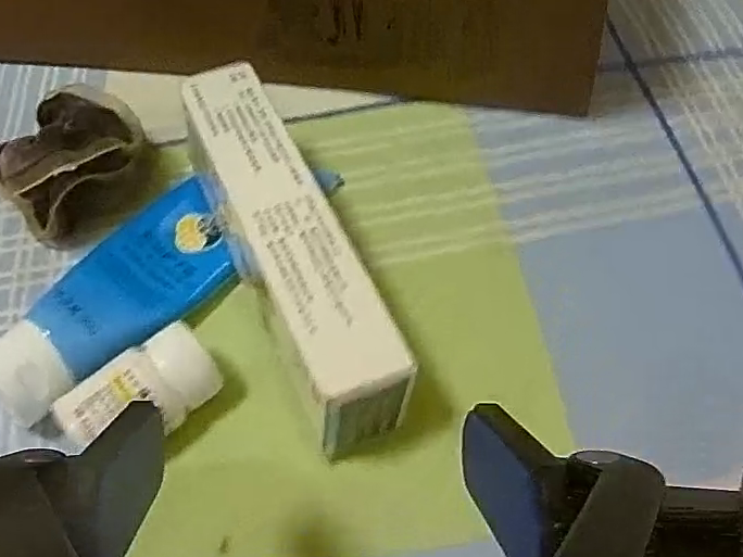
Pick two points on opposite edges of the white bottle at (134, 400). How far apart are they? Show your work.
Real size ≈ 4.7 cm
Edges: (76, 441), (206, 351)
Size in pixels = sqrt((206 - 76)^2 + (441 - 351)^2) = 158 px
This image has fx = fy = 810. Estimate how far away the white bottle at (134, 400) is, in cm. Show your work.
Distance from the camera = focal length * real size / size in pixels = 810 * 4.7 / 158 = 24.1 cm
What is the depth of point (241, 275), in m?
0.269
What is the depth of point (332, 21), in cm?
30.0
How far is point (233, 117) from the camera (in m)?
0.261
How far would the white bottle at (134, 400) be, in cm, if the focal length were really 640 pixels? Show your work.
Distance from the camera = focal length * real size / size in pixels = 640 * 4.7 / 158 = 19.0 cm
